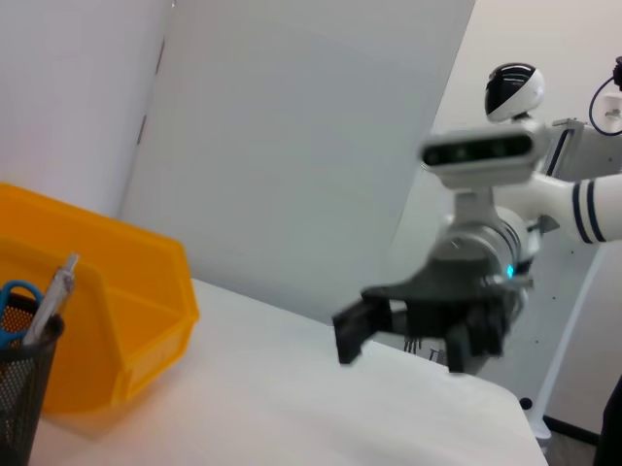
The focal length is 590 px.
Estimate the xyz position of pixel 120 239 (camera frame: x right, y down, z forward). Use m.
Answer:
(-0.163, 0.003, 0.528)

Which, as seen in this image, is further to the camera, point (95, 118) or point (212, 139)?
point (212, 139)

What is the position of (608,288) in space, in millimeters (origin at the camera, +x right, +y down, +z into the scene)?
(1396, 245, 2744)

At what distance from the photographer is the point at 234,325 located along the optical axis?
0.716 m

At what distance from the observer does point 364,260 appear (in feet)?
2.792

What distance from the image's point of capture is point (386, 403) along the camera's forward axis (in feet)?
2.061

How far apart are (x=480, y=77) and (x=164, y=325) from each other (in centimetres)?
252.1

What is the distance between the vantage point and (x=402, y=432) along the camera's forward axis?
22.57 inches

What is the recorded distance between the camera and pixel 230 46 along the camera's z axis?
2.684ft

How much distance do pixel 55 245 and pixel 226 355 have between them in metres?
0.204

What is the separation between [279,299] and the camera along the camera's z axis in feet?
2.867

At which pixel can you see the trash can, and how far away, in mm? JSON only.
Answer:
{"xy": [106, 310], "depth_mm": 395}

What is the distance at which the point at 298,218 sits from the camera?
2.797ft

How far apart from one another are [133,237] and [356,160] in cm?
39.2

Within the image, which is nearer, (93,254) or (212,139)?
(93,254)

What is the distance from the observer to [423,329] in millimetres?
391

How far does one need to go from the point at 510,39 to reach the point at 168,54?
2.245m
